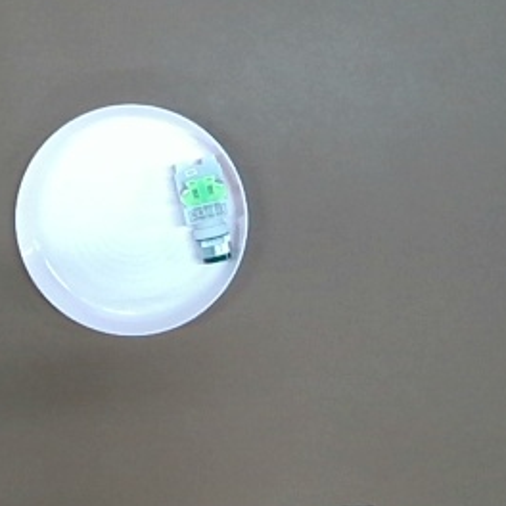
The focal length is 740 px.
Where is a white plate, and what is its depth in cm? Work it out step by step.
Pixel: (104, 240)
Edges: (16, 220), (246, 220)
Apparent span = 246 - 16 = 230 px
True span: about 18.3 cm
Depth = focal length * true span / apparent span = 740 * 18.3 / 230 = 58.9 cm
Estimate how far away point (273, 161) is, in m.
0.599
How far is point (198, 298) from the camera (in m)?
0.604
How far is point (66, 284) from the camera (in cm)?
60.7
